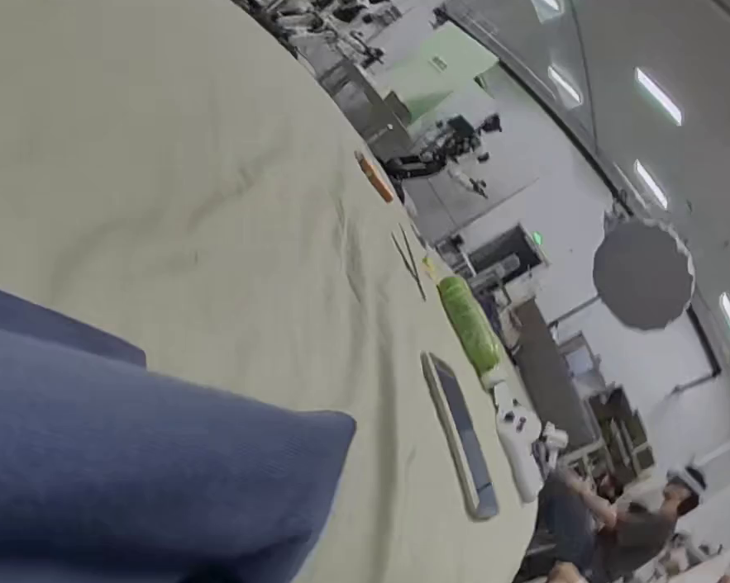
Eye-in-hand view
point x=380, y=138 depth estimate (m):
5.41
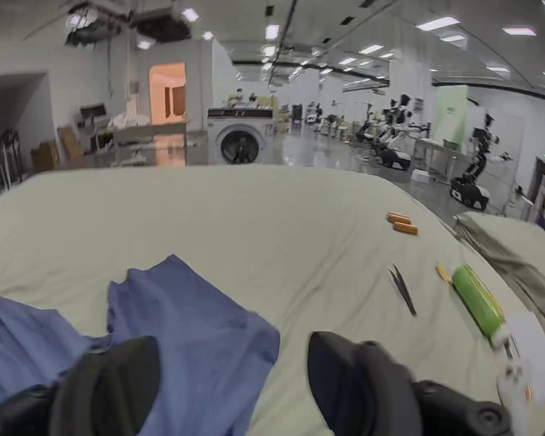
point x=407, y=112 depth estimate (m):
3.90
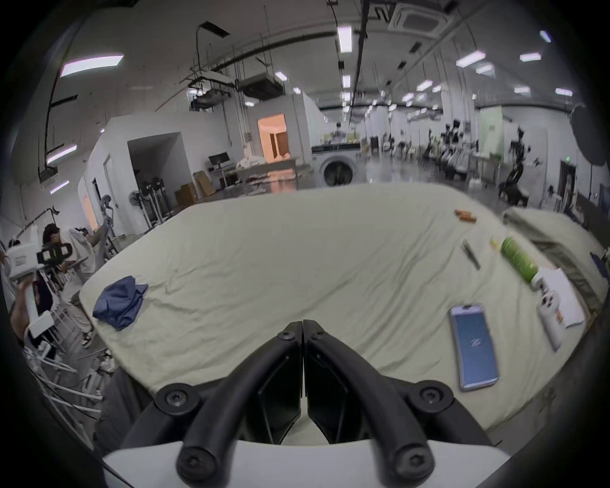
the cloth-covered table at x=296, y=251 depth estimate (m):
0.50
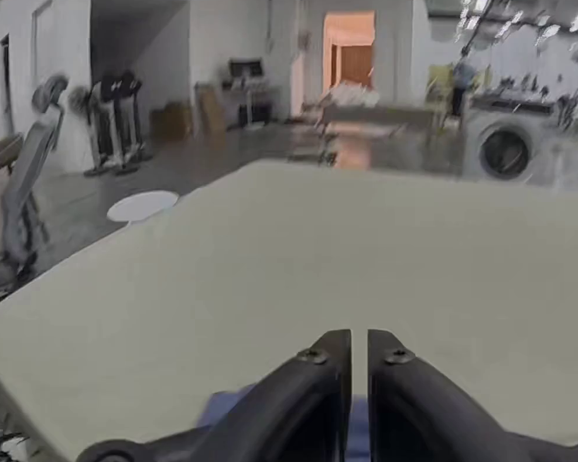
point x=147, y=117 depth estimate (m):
5.89
